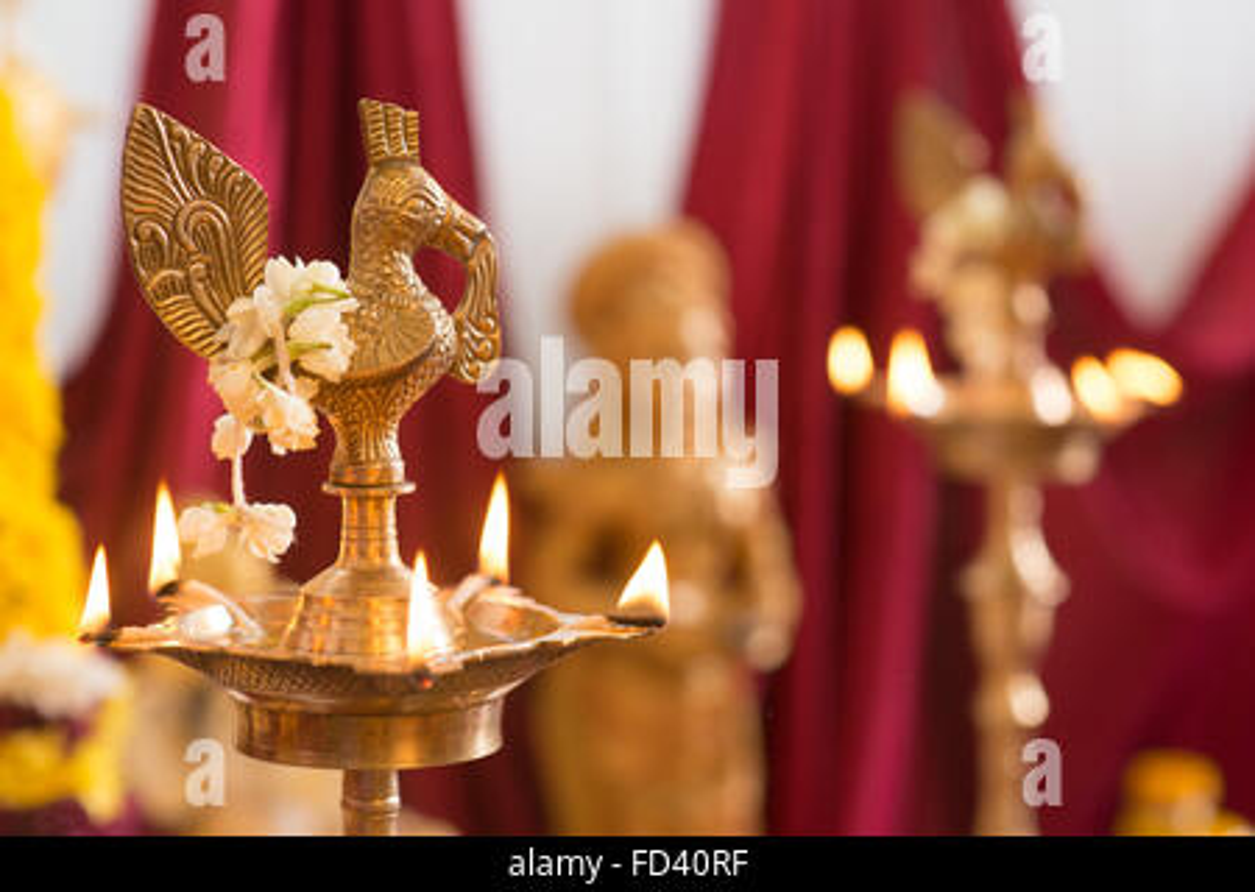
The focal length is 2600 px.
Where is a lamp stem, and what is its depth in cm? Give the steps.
Location: (1010, 648)
Edge pixels: (1002, 834), (1016, 480)
Size in pixels = √((1016 - 1002)² + (834 - 480)²) = 354 px
Physical size ≈ 19.3 cm
Distance from the camera = focal length · physical size / size in pixels = 2600 · 19.3 / 354 = 141.8 cm
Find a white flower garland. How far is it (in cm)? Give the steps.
Location: (271, 394)
Edge pixels: (218, 550), (310, 263)
Size in pixels = √((310 - 218)² + (550 - 263)²) = 301 px
Physical size ≈ 8.6 cm
Distance from the camera = focal length · physical size / size in pixels = 2600 · 8.6 / 301 = 74.3 cm
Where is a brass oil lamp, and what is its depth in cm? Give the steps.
Location: (369, 603)
Edge pixels: (179, 124), (391, 832)
Size in pixels = √((391 - 179)² + (832 - 124)²) = 739 px
Physical size ≈ 21.4 cm
Distance from the camera = focal length · physical size / size in pixels = 2600 · 21.4 / 739 = 75.3 cm
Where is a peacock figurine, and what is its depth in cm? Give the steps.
Location: (386, 330)
Edge pixels: (163, 112), (402, 648)
Size in pixels = √((402 - 163)² + (648 - 112)²) = 587 px
Physical size ≈ 17.1 cm
Distance from the camera = focal length · physical size / size in pixels = 2600 · 17.1 / 587 = 75.7 cm
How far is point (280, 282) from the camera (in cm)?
74.1
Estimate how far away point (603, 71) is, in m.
1.621
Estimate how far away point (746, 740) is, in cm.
162.7
